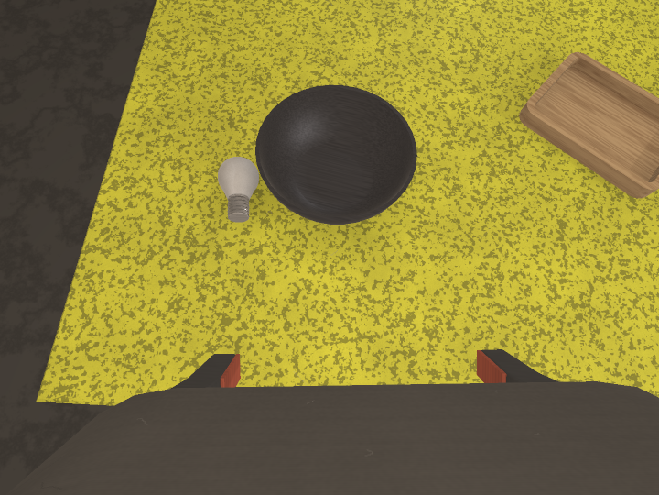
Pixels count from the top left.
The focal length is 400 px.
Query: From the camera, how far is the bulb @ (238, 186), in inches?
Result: 12
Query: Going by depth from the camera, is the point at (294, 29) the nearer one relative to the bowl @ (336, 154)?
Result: No
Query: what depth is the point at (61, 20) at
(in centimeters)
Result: 149
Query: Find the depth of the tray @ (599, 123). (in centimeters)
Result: 38
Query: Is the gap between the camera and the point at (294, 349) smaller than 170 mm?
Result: No
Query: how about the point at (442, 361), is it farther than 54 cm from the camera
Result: No
